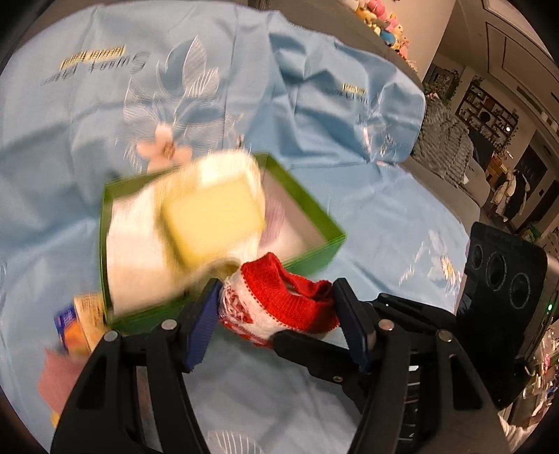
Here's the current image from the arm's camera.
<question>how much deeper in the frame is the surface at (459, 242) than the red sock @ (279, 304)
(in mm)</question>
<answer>376 millimetres</answer>
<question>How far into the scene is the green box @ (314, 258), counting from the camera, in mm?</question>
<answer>238 millimetres</answer>
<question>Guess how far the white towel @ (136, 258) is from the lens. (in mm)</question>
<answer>159 millimetres</answer>
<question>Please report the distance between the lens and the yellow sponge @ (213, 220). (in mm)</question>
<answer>184 millimetres</answer>
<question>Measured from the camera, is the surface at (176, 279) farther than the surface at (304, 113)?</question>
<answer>no</answer>
